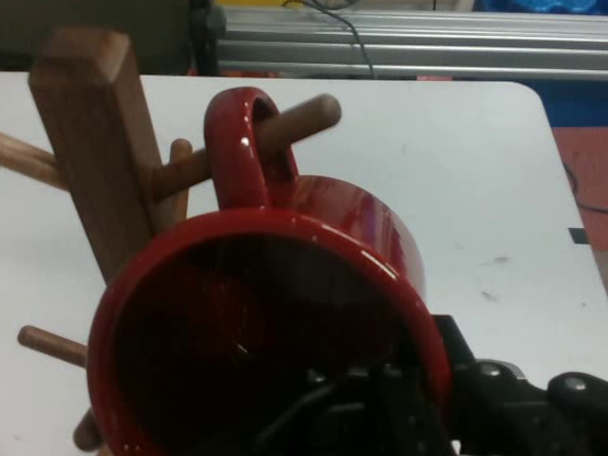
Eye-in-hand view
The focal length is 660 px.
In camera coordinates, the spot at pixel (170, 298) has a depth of 7.5 inches.
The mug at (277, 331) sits 8.6 inches from the camera.
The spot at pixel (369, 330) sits 8.2 inches from the camera.
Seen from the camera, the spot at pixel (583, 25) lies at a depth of 33.4 inches.
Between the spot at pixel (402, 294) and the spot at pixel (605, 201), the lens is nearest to the spot at pixel (402, 294).
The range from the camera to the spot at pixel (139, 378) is 7.1 inches.
